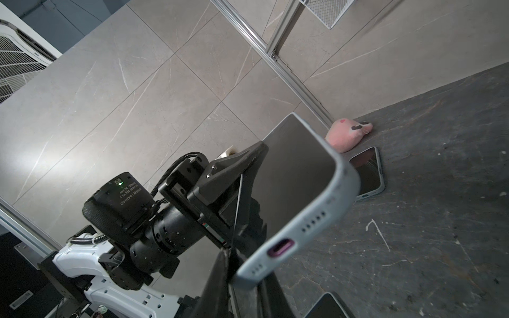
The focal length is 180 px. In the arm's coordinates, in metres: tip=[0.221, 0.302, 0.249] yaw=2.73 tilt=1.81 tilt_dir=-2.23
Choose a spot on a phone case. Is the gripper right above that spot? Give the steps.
Phone case: pixel (310, 215)
Going straight down, the gripper lands: below the image
Error right in the image ≈ 0.042 m
Error up in the image ≈ -0.023 m (measured in the arm's xy plane; from this camera angle, the point appears above the landing spot)
Image right, in the arm's axes = (cos(yaw), sin(yaw)) = (cos(2.73), sin(2.73)) = (-0.916, 0.400)
Image up, in the arm's axes = (-sin(yaw), cos(yaw)) = (-0.400, -0.916)
Move = error right × image right + error up × image up = 0.042 × (-0.916, 0.400) + (-0.023) × (-0.400, -0.916) = (-0.029, 0.038) m
Goal = tip + move = (0.221, 0.302) + (-0.029, 0.038) = (0.192, 0.340) m
Length of the move = √((-0.029)² + 0.038²) = 0.048 m
Lined up (within 0.02 m)? 0.048 ≥ 0.02, so no
